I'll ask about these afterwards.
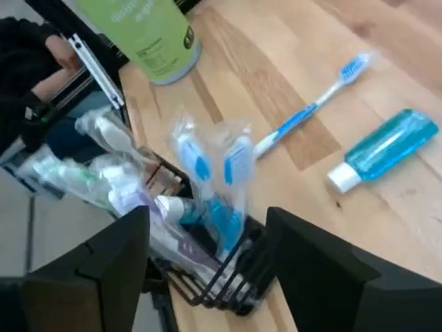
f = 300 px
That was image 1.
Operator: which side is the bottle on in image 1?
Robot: Right
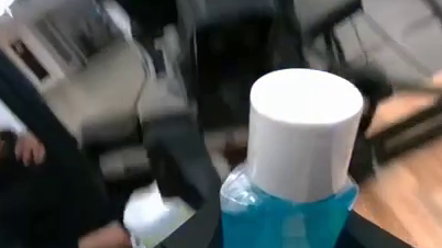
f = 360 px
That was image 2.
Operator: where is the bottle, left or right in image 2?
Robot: Right
